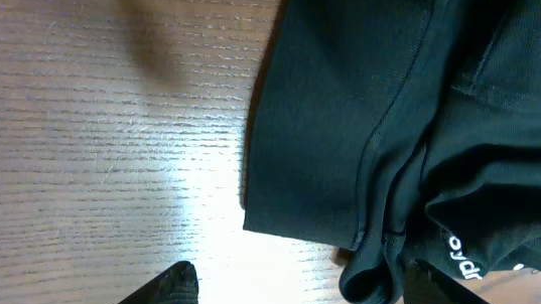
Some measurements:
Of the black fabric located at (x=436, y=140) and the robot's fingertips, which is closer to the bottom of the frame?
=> The robot's fingertips
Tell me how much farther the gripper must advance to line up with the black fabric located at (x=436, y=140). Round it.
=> About 7 centimetres
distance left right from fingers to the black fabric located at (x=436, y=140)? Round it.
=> Right by 7 centimetres
